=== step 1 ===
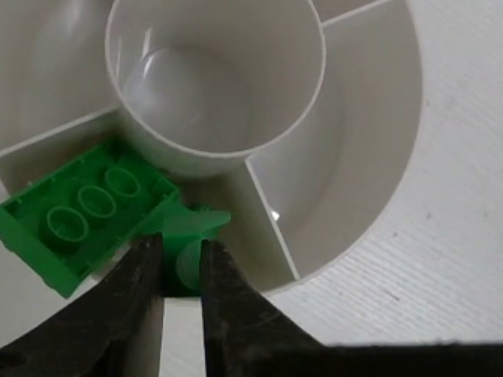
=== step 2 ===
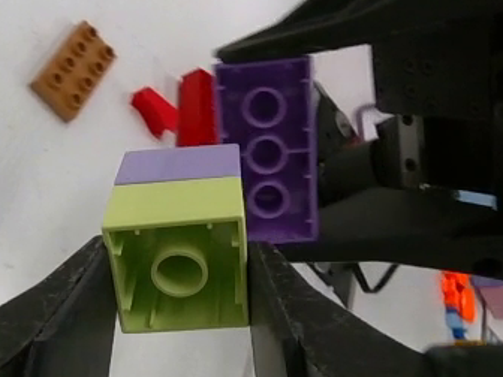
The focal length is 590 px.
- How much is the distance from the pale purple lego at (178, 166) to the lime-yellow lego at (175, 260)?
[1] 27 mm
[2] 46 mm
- 1
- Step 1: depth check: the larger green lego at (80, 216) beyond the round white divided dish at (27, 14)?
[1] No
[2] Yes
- 1
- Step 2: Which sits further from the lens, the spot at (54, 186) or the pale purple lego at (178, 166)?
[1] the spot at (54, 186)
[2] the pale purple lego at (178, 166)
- 1
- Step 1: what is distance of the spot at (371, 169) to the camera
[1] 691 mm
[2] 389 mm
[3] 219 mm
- 3
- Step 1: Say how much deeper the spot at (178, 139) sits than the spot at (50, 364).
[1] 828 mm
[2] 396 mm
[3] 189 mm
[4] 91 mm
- 3
